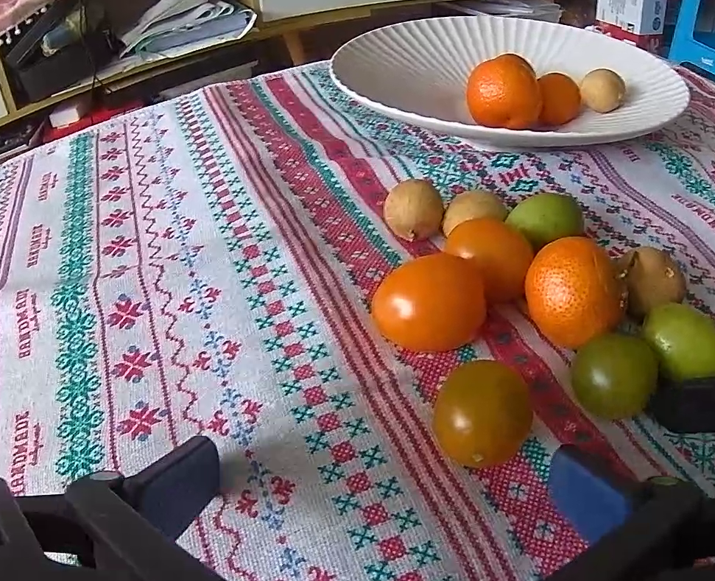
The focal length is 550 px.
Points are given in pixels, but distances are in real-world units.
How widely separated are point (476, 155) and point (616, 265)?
0.394ft

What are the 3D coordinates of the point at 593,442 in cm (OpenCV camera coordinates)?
(7.2, 4.6, 15.2)

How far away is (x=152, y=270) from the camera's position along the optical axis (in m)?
0.218

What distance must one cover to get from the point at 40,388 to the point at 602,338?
201 mm

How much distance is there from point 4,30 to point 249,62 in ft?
1.778

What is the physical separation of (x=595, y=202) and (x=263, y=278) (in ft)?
0.531

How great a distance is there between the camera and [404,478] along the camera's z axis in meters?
0.147

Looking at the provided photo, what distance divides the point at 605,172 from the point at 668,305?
122 millimetres

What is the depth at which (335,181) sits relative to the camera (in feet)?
0.891

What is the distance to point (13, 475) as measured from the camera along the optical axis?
15.3cm

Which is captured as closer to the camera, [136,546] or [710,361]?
[136,546]

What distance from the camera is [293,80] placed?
381 mm

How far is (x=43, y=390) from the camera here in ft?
0.598

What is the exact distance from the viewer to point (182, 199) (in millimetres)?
270

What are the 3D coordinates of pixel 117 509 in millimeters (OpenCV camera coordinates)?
(-41, 36, 81)

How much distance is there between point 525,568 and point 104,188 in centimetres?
28.9

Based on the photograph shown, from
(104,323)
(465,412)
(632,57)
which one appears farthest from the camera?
(632,57)

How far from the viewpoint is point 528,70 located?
27.4 centimetres

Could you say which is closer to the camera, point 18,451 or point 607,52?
point 18,451

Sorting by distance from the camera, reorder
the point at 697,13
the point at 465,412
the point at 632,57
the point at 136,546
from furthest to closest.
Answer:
the point at 697,13
the point at 632,57
the point at 465,412
the point at 136,546

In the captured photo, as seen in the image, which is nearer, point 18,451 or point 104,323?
point 18,451

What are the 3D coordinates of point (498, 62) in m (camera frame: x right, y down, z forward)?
(0.075, -0.124, 0.273)

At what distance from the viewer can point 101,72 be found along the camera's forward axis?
939mm
